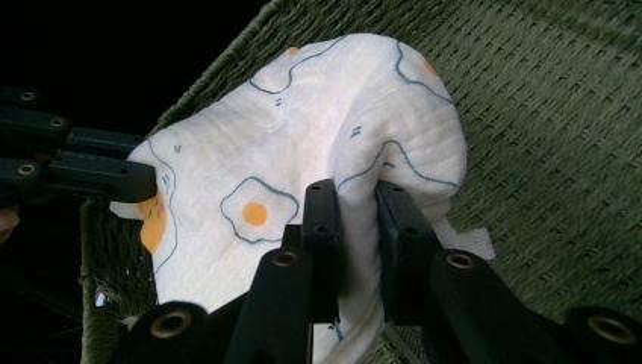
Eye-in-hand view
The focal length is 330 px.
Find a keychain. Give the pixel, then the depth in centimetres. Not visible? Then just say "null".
null
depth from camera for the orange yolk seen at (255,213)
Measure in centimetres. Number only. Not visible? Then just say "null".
11.4
